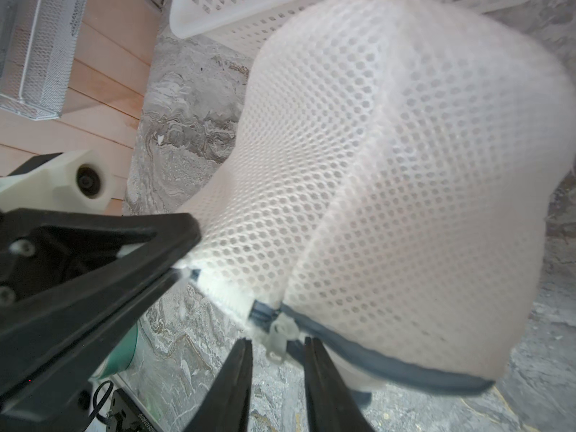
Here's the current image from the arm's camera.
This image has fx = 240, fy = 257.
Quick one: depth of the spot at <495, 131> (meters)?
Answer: 0.089 m
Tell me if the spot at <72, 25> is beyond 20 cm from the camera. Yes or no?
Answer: Yes
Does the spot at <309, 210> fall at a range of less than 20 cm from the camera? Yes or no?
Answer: Yes
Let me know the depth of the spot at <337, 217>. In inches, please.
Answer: 3.5 in
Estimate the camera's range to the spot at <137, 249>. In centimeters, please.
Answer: 9.1 cm
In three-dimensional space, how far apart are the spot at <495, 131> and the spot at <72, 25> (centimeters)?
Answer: 59.4 cm
